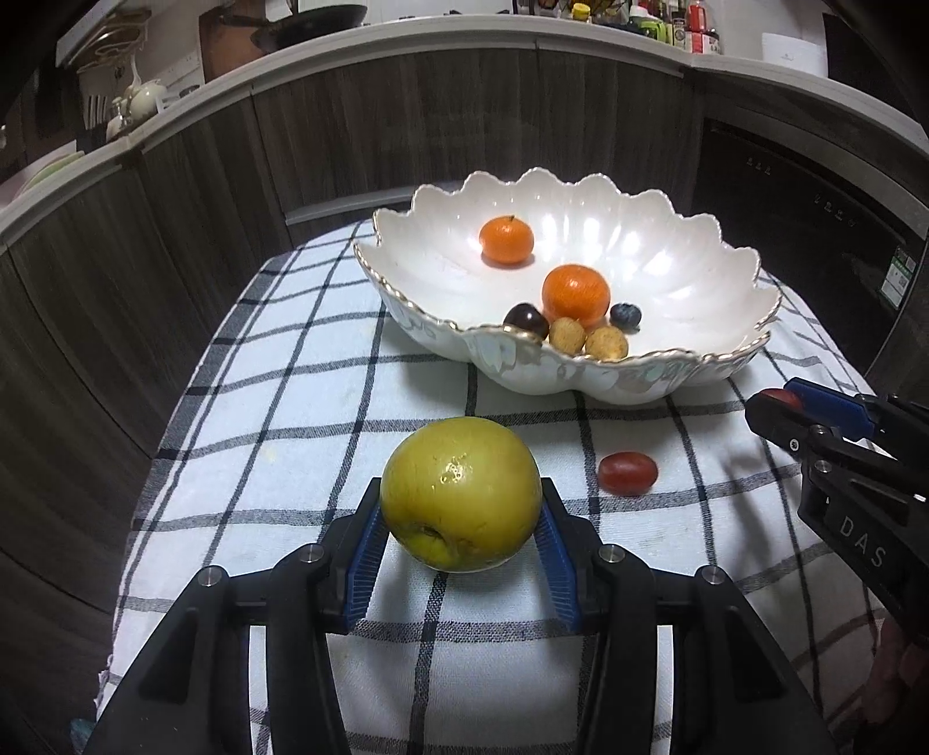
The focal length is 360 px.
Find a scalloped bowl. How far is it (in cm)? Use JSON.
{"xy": [704, 308], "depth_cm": 21.3}
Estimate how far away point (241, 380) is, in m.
0.220
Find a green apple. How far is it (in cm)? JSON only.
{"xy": [459, 486], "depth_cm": 8.6}
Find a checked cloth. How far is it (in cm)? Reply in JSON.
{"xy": [308, 386], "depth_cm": 21.2}
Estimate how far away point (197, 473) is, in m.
0.170
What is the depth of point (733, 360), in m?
0.125
